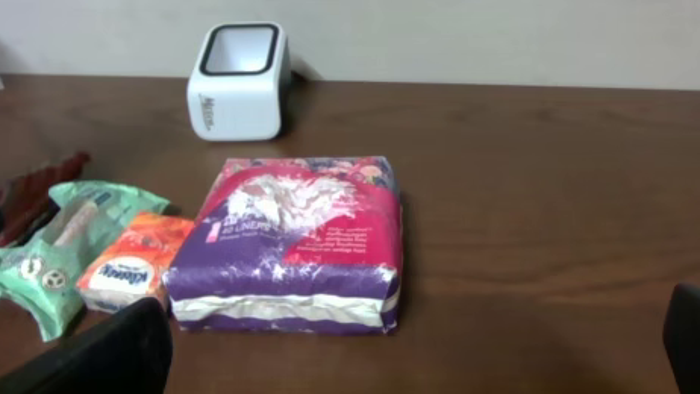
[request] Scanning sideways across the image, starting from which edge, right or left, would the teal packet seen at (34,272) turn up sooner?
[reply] left
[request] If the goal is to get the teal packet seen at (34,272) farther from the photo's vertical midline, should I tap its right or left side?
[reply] right
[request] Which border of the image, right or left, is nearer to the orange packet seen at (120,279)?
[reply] left
